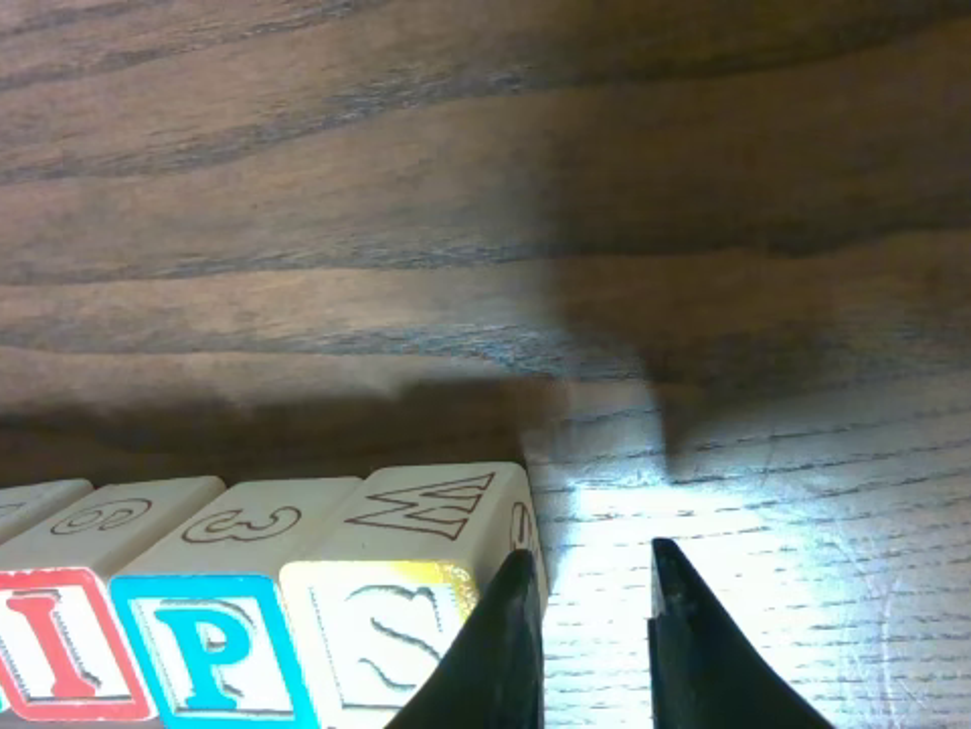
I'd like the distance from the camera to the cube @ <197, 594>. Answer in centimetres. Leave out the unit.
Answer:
9.7
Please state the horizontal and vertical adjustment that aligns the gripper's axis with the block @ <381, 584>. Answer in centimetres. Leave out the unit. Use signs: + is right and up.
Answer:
[-2.7, +0.5]
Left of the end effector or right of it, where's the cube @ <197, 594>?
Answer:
left
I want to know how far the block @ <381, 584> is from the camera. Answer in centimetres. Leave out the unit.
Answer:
9.1
